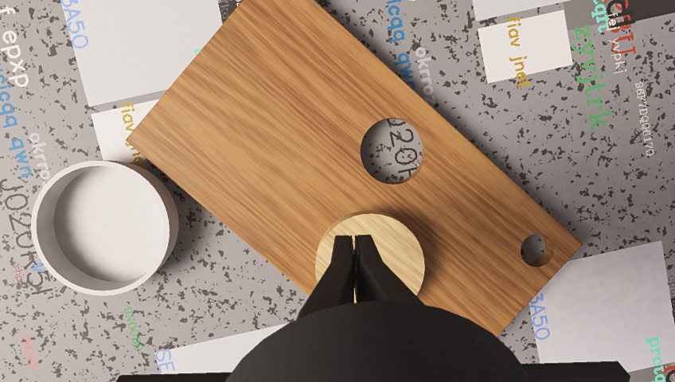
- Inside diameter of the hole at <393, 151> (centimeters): 3.1
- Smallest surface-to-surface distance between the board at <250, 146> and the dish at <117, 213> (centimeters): 0.5
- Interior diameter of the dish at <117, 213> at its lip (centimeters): 5.7
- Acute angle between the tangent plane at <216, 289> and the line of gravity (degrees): 90
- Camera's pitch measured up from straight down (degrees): 6
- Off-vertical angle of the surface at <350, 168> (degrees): 90
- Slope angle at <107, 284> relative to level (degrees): 86
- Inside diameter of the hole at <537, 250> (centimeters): 1.6
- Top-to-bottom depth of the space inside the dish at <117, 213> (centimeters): 1.3
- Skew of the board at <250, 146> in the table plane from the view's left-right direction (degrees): 41
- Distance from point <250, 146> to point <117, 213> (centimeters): 7.2
